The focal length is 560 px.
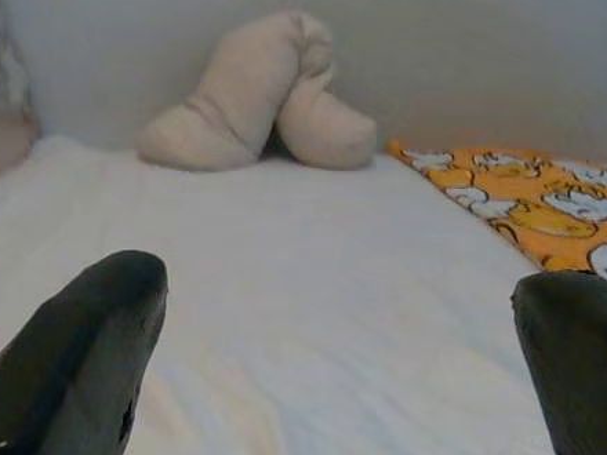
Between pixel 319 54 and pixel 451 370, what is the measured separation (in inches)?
29.62

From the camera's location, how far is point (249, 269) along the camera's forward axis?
619 mm

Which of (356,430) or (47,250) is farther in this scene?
(47,250)

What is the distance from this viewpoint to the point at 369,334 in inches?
19.93

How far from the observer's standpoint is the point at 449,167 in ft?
3.674

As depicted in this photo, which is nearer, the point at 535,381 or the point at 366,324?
the point at 535,381

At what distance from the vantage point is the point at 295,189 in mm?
912

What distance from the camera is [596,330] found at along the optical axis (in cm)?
7.8

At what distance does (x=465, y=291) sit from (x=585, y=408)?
21.19 inches

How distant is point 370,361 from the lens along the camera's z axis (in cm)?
46.3

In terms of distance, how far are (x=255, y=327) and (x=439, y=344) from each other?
163mm

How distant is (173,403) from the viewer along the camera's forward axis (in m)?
0.392

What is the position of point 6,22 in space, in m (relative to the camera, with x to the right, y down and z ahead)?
(-0.568, -0.391, 1.064)

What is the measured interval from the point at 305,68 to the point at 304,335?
2.272 feet

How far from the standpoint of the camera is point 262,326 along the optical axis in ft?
1.665

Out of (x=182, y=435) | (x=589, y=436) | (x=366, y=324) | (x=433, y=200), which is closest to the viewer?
(x=589, y=436)

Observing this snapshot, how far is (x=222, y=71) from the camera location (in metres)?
1.039

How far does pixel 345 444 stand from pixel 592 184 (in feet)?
3.079

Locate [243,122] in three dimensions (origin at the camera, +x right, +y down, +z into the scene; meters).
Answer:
(-0.110, -0.192, 1.033)

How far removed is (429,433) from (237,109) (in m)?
0.765

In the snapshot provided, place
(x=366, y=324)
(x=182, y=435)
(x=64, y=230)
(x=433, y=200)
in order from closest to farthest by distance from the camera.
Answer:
(x=182, y=435) → (x=366, y=324) → (x=64, y=230) → (x=433, y=200)

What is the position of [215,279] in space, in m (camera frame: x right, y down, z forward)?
(-0.093, 0.055, 0.591)

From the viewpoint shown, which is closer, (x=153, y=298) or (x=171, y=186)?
(x=153, y=298)
